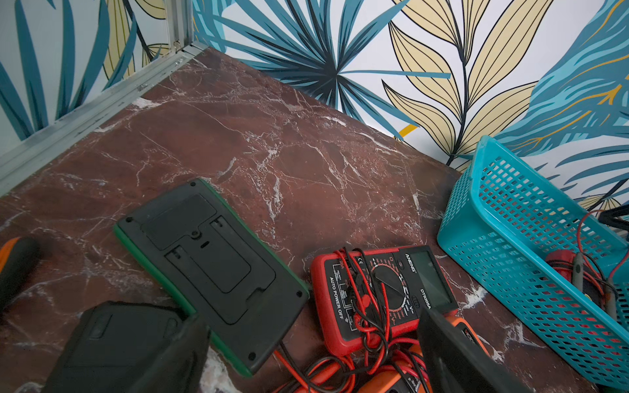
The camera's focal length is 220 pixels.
**What two moves in the plane at right angles to the fingers would put the TCP in line with the black case at 112,340, in mm? Roughly is fine. Format: JSON Positive means left and down.**
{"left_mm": 132, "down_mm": 56}

**How far ahead of the fingertips is the black case at 112,340, measured along the gripper's pointing direction, in mm? Roughly is fine. Format: JSON**
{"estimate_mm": 26}

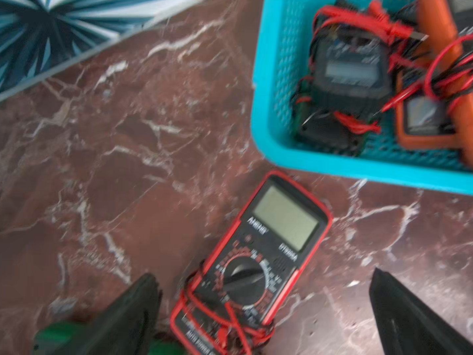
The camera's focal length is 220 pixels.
**How far ahead of the fingertips is the red multimeter, measured along the gripper's pointing direction, in mm? Roughly is fine. Format: JSON**
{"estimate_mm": 96}

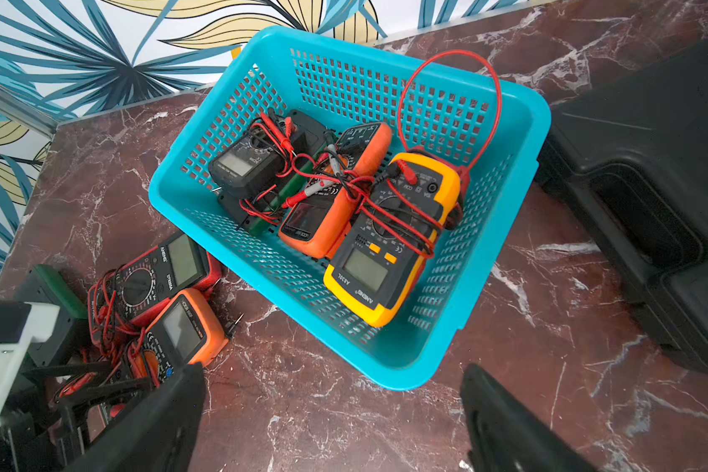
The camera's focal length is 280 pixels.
**How far ahead of the fingertips is the basket at 511,112, measured along the gripper's pointing direction, in mm? Roughly is fine. Format: JSON**
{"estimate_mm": 209}

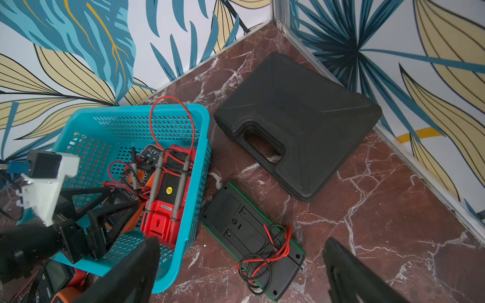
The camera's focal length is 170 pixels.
**How far ahead of the fingertips is the black carrying case at 296,123, measured along the gripper's pointing direction, in mm? Roughly is fine. Format: JSON**
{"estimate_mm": 215}

